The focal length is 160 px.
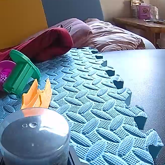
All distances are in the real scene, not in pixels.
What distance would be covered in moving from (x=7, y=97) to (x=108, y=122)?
16.9 centimetres

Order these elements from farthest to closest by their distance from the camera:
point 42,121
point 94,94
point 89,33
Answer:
point 89,33 → point 94,94 → point 42,121

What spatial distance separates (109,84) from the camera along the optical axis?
25.6 centimetres

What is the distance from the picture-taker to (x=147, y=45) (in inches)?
22.76

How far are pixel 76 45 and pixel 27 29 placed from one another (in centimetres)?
46.6

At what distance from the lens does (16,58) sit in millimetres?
241

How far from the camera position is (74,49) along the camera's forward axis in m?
0.47

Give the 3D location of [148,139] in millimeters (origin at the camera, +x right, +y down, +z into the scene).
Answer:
(76, 56, 151)

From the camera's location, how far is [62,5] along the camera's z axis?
899 mm

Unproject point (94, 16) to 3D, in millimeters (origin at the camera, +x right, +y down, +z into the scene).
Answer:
(102, -433, 956)

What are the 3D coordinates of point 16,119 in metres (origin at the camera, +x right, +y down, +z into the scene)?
(-0.039, 0.022, 0.085)

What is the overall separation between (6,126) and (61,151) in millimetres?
36

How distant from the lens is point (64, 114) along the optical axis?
7.61 inches

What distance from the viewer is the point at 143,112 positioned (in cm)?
19.1

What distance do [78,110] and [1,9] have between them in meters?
0.95

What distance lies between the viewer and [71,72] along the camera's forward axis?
30.8cm

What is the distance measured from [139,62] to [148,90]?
0.14m

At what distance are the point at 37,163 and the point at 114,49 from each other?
0.49 metres

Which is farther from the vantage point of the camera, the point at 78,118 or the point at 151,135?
the point at 78,118

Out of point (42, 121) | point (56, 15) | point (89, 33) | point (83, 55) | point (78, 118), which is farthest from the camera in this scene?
point (56, 15)

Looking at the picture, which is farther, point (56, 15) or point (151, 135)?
point (56, 15)

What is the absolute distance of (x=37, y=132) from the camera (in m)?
0.08

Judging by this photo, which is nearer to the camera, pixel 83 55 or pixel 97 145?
pixel 97 145
